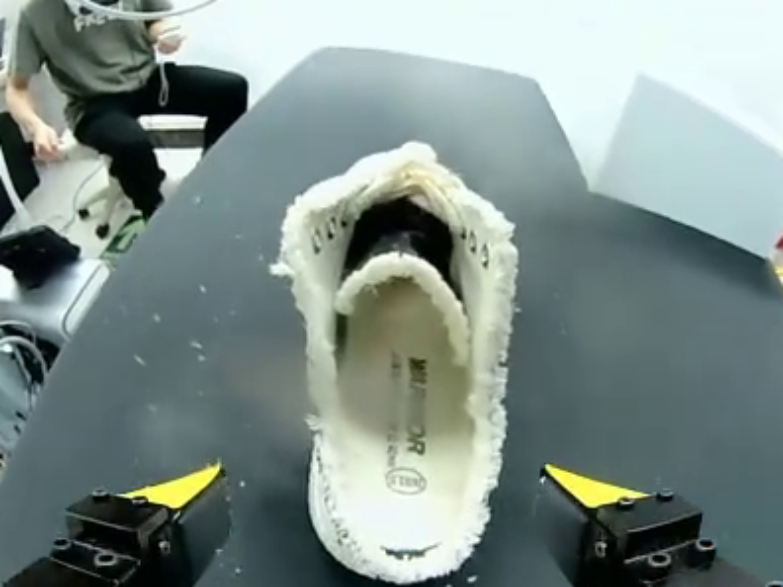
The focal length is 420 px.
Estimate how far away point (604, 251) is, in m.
0.318
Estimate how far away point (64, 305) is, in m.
0.741
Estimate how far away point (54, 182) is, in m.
1.530
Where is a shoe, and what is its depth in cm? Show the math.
Location: (396, 263)
Edge pixels: (310, 378), (507, 348)
Apparent size = √((507 − 310)² + (378 − 348)²) = 199 px
True size ≈ 7.5 cm
Distance from the camera = focal length × true size / apparent size = 420 × 7.5 / 199 = 15.8 cm
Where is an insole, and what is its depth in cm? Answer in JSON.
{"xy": [410, 427], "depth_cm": 18.1}
